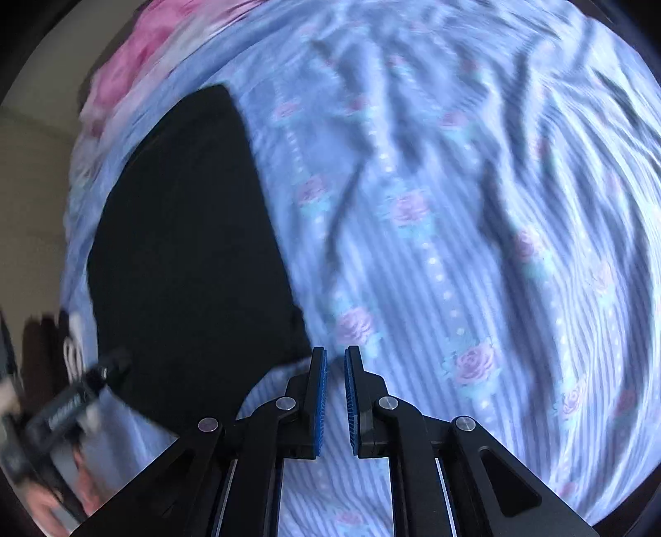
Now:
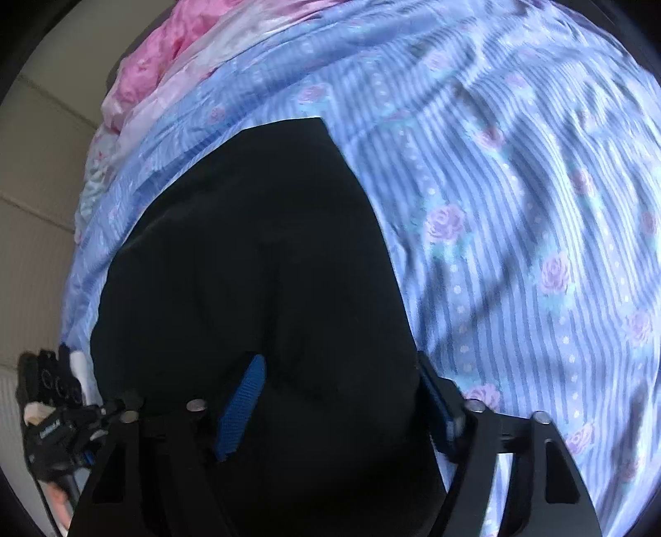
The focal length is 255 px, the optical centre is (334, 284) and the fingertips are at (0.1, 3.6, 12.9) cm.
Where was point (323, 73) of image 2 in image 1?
[238, 57]
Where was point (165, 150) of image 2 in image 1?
[141, 128]
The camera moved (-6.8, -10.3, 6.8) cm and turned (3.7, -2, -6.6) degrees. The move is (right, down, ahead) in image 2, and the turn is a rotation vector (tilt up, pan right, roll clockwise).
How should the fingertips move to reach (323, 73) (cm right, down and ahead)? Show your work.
Same point in image 1: (238, 57)
Lens distortion: too large to triangulate
Estimated depth ≈ 15.0 cm
Right of the camera ≈ -0.8 cm
Down from the camera ≈ -16.6 cm
From the fingertips = (right, down, depth) − fingertips = (-0.8, -16.6, 15.0) − (0.1, 3.6, 12.9) = (-0.9, -20.2, 2.1) cm
Between the fingers? no
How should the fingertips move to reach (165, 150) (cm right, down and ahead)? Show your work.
Same point in image 1: (141, 128)
Lens distortion: too large to triangulate
Estimated depth ≈ 19.7 cm
Right of the camera ≈ -17.8 cm
Down from the camera ≈ -14.1 cm
From the fingertips = (right, down, depth) − fingertips = (-17.8, -14.1, 19.7) − (0.1, 3.6, 12.9) = (-17.9, -17.7, 6.8) cm
Between the fingers? no
